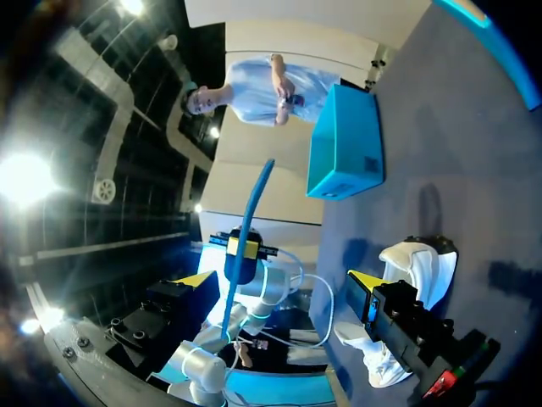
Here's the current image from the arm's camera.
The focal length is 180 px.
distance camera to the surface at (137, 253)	307.9cm
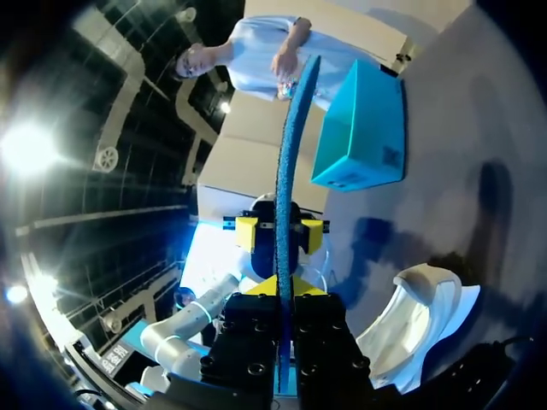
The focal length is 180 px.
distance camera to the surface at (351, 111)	56.9cm
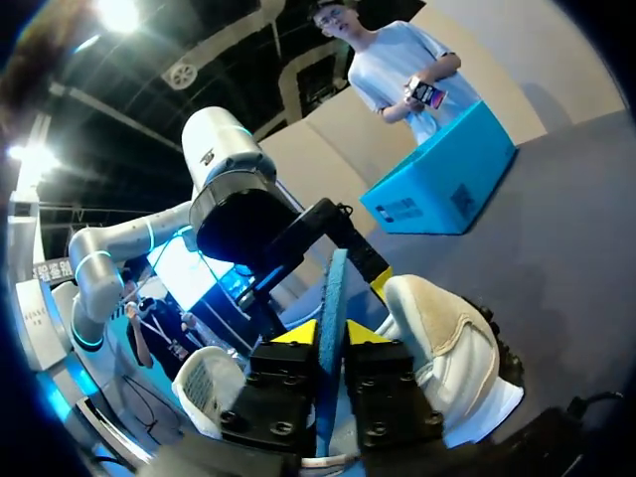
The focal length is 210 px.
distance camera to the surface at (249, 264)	17.5cm
